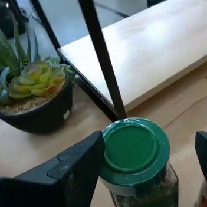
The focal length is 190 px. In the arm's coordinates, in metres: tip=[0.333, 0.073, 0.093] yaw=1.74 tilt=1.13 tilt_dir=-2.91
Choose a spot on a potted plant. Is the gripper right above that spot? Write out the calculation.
Potted plant: pixel (28, 88)
Where the gripper would land: (146, 141)
Error right in the image ≈ -0.125 m
Error up in the image ≈ 0.098 m
Image right, in the arm's axes = (cos(yaw), sin(yaw)) = (cos(1.74), sin(1.74)) = (-0.168, 0.986)
Image up, in the arm's axes = (-sin(yaw), cos(yaw)) = (-0.986, -0.168)
Move = error right × image right + error up × image up = -0.125 × (-0.168, 0.986) + 0.098 × (-0.986, -0.168) = (-0.076, -0.140) m
New position = tip + move = (0.333, 0.073) + (-0.076, -0.140) = (0.257, -0.067) m
Distance to move = √((-0.076)² + (-0.140)²) = 0.159 m
Lined up (within 0.02 m)? 0.159 ≥ 0.02, so no
